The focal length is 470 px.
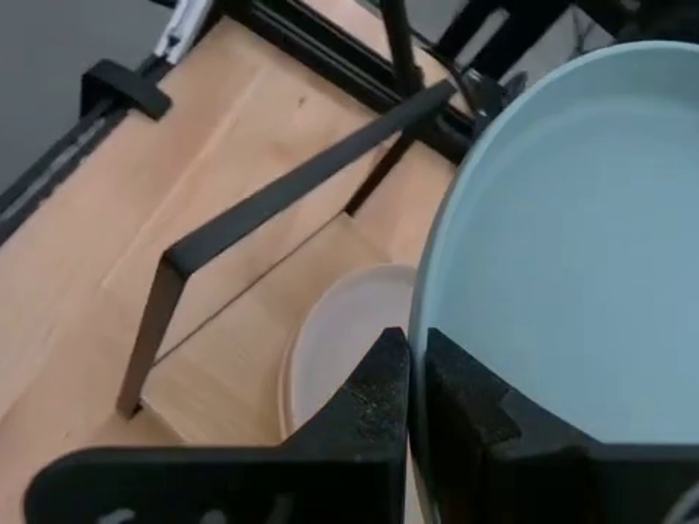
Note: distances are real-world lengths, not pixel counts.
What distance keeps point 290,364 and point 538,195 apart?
0.576 feet

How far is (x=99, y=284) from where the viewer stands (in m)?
0.30

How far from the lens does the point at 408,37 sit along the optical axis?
46.2 centimetres

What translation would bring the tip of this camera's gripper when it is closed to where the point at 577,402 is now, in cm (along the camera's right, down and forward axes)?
(4.8, 2.0, 1.9)

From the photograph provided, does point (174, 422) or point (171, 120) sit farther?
point (171, 120)

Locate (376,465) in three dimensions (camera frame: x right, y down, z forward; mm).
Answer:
(2, 15, 35)

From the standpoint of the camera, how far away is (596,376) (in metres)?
0.13

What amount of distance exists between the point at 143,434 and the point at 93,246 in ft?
0.40

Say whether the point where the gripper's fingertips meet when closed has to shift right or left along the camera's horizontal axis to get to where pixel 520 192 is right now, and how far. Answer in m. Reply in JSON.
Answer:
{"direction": "right", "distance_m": 0.032}

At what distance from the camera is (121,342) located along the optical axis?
287 mm

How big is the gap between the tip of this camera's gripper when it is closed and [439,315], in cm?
1.2

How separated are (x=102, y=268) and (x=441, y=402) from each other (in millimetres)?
284

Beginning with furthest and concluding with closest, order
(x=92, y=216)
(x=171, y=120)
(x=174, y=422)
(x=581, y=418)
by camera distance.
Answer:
(x=171, y=120)
(x=92, y=216)
(x=174, y=422)
(x=581, y=418)

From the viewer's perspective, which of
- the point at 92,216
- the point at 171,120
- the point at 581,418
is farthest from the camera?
the point at 171,120

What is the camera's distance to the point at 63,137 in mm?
334

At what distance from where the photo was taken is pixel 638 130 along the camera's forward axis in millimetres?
140

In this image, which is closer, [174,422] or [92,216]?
[174,422]

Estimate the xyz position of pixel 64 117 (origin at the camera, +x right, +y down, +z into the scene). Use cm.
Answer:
(-20.2, -10.3, 34.3)

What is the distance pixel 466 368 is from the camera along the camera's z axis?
8.1 centimetres

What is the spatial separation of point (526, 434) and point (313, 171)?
0.535ft

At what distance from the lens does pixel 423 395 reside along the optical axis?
3.49 inches

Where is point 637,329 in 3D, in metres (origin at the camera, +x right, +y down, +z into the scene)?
(0.086, 0.020, 0.136)

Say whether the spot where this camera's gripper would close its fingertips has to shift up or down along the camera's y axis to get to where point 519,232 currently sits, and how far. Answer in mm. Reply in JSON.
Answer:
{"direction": "up", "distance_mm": 28}

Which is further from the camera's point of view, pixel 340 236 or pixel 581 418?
pixel 340 236

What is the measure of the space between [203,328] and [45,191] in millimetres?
136

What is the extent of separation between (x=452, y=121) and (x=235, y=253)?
1.095 feet

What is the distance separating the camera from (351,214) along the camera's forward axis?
1.406 ft
